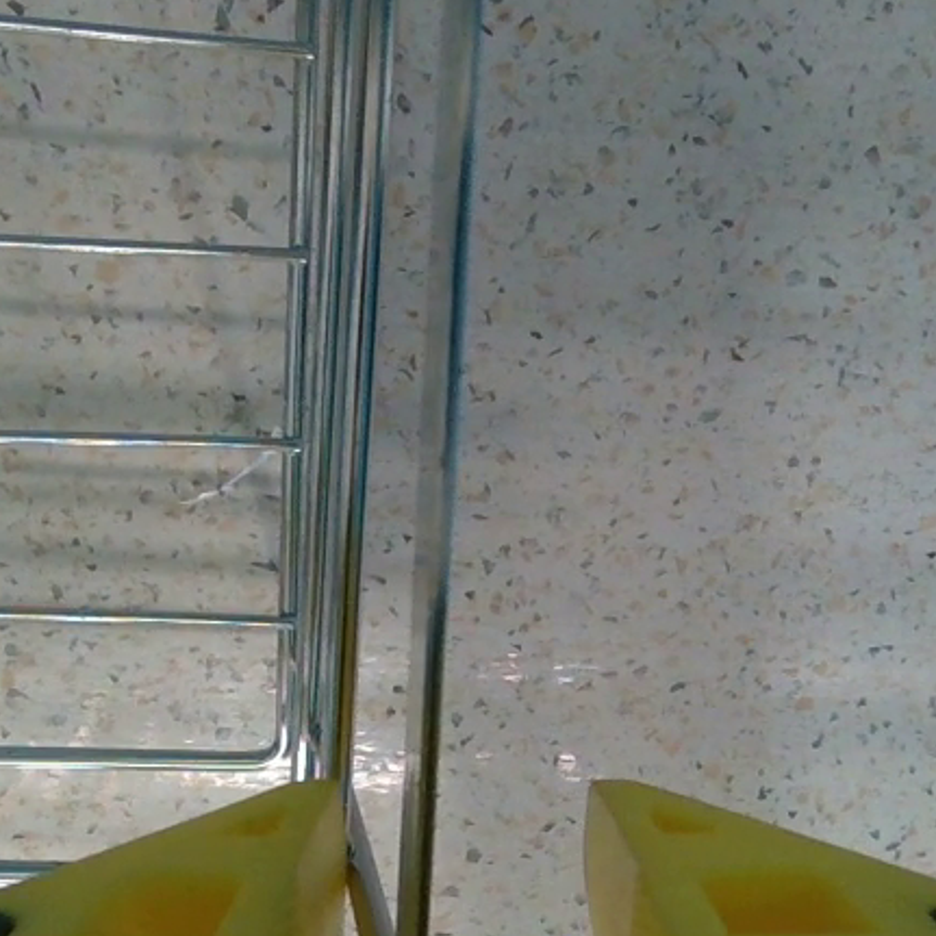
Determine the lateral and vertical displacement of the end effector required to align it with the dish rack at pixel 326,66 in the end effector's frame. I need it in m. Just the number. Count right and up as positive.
[-0.024, 0.076]
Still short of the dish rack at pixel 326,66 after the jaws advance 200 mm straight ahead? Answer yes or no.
no
